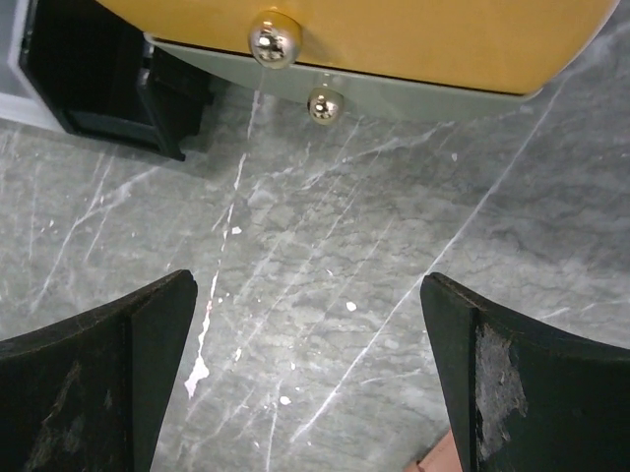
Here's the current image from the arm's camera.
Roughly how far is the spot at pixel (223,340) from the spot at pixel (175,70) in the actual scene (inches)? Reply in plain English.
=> approx 8.4 inches
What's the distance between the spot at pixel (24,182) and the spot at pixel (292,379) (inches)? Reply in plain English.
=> approx 13.3 inches
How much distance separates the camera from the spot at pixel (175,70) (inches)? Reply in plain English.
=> It's 10.7 inches away.
